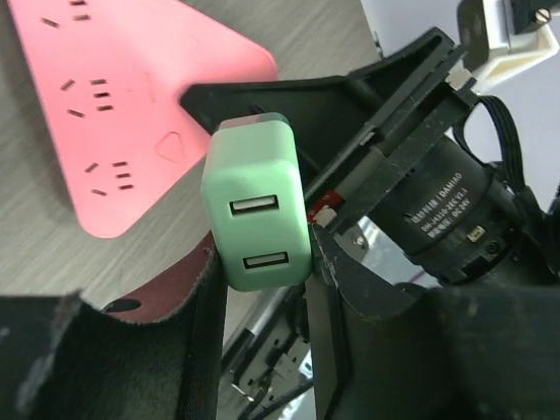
> Imagine someone sliding the socket over to the two-port USB adapter. Right or left, in the image?
a) right
b) left
a)
> Would the two-port USB adapter be too wide for fingers opened to 1 centimetre?
a) No
b) Yes
b)
> Quick one: is the socket closer to the lens than the two-port USB adapter, or farther?
a) farther
b) closer
a)
> Which way does the socket have to go in the picture to reach the two-port USB adapter? Up or down?
a) down
b) up
a)
